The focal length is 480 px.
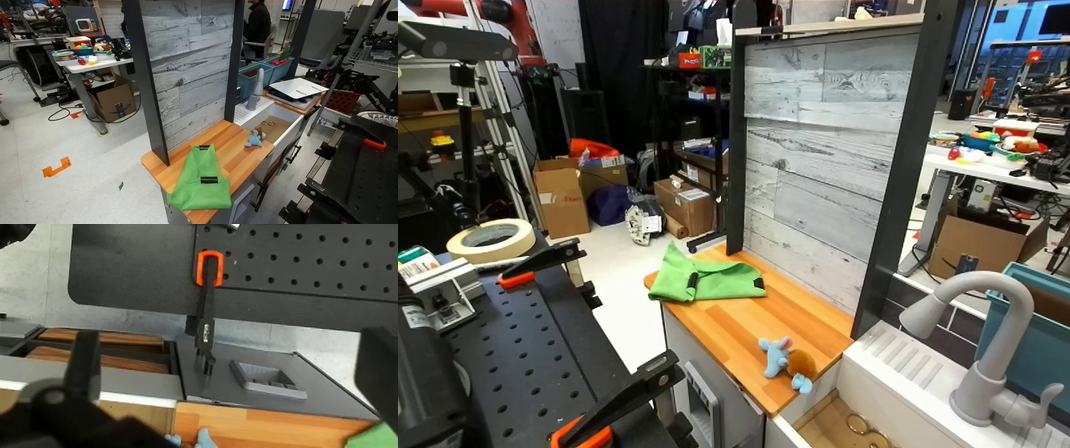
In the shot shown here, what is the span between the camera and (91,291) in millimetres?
599

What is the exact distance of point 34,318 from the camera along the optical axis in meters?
1.49

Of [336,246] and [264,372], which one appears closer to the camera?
[336,246]

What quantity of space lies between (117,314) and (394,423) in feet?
4.54

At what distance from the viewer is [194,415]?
74.4 cm

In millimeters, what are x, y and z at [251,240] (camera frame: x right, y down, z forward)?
(64, -119, 589)

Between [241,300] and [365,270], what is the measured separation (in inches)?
6.14

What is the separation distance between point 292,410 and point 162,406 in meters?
0.20

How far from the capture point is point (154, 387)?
841mm

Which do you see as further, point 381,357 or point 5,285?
point 5,285

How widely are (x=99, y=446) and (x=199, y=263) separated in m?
0.51

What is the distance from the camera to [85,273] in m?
0.59

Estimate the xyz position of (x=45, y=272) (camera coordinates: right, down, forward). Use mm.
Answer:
(-487, -198, 1464)

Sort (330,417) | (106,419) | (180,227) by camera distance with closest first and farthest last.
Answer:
1. (106,419)
2. (180,227)
3. (330,417)

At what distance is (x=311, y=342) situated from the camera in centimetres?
143.7

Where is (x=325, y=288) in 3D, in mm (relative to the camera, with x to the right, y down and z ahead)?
(156, -59, 607)

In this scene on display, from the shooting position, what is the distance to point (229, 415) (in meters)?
0.75

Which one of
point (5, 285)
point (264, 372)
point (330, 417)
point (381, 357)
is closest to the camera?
point (381, 357)

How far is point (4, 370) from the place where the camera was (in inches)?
32.02

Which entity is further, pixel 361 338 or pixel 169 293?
pixel 169 293

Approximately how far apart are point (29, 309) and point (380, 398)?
1.46 m

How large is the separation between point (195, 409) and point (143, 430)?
65.7 cm

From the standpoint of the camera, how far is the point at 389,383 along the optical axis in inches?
5.83
